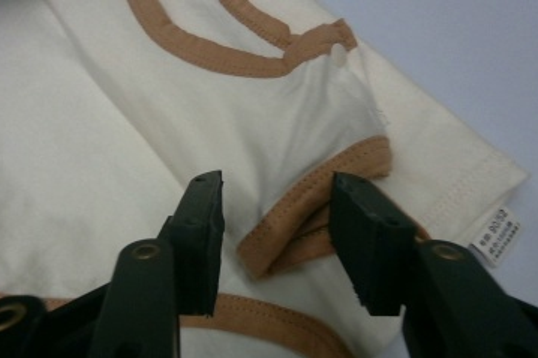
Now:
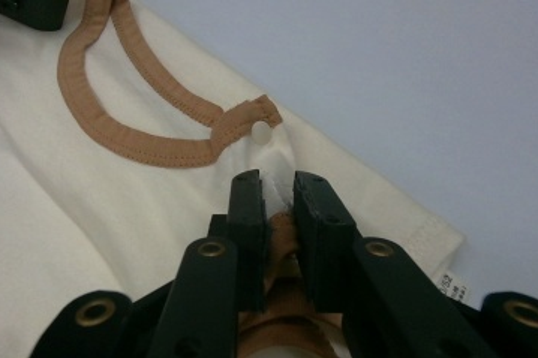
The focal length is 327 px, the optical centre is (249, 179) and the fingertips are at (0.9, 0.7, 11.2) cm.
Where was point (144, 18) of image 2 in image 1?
out of view
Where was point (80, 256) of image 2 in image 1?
[142, 160]
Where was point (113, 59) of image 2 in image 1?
out of view
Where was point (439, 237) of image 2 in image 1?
[502, 171]
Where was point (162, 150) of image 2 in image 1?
[231, 60]
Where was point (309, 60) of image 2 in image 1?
out of view
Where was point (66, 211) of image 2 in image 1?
[129, 119]
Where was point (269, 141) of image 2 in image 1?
[344, 64]
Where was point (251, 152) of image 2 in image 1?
[329, 70]
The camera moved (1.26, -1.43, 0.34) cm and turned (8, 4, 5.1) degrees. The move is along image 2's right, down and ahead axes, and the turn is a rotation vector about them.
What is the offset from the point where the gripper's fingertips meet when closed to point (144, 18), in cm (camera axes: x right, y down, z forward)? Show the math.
In image 1: out of view, so can't triangulate
Depth by eye ≈ 18.6 cm
Right of the camera = (x − centre x) × depth / focal length = (144 − 249) × 18.6 / 327 = -6.0 cm
Down from the camera = (y − centre y) × depth / focal length = (18 − 179) × 18.6 / 327 = -9.2 cm
Offset = (right, down, depth) − fingertips = (-6.0, -9.2, 18.6) − (0.9, 0.7, 11.2) = (-6.9, -9.9, 7.4) cm
Between the fingers? no
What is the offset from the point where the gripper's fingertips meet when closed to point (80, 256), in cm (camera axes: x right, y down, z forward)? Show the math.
In image 1: (142, 160)
Lens distortion: small
Without the rotation = (142, 160) rotated by (-8, -4, -5.1) degrees = (116, 217)
Parallax in y = 217 − 256 = -39 px
Pixels from centre = 217 − 179 = 38 px
Depth = (focal length × move down − pixels from centre × move ahead) / parallax = (327 × (-1.43) − 38 × 0.34) / (-39) = (-467.61 − 12.92) / (-39) = -480.53 / (-39) = 12.3 cm
Right of the camera = (x − centre x) × depth / focal length = (80 − 249) × 12.3 / 327 = -6.4 cm
Down from the camera = (y − centre y) × depth / focal length = (256 − 179) × 12.3 / 327 = 2.9 cm
Offset = (right, down, depth) − fingertips = (-6.4, 2.9, 12.3) − (0.9, 0.7, 11.2) = (-7.3, 2.2, 1.1) cm
Between the fingers? no
